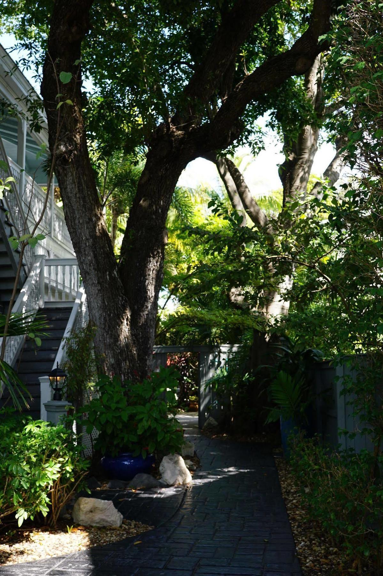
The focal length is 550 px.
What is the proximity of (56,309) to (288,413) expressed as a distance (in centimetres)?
516

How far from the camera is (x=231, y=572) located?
4422 mm

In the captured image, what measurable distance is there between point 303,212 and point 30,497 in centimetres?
466

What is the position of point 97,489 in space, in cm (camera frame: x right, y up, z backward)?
(-123, -263, -722)

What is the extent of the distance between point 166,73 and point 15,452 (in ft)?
25.1

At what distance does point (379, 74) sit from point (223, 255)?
215 inches

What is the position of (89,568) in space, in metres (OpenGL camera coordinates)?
(-0.83, -2.29, -4.51)

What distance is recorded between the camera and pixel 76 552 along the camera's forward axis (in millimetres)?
4898

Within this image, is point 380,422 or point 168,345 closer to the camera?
point 380,422

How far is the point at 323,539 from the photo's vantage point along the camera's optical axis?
5.06 metres

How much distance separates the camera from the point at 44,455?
5.18 meters

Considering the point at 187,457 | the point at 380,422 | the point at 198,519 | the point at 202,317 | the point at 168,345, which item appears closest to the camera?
the point at 380,422

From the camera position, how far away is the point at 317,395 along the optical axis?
791 centimetres

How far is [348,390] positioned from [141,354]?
430cm

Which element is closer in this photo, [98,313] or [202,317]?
[98,313]

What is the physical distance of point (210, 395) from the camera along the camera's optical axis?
13.2 m

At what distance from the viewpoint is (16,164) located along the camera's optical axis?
39.5 ft

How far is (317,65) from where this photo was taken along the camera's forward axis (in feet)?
43.0

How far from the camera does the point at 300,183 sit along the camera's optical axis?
1338 cm

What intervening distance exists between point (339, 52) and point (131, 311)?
5139 millimetres

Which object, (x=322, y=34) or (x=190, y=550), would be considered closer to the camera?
(x=190, y=550)

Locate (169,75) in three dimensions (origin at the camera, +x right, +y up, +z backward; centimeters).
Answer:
(-41, 396, -1031)

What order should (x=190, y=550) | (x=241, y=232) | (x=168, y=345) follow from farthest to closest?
(x=168, y=345), (x=241, y=232), (x=190, y=550)
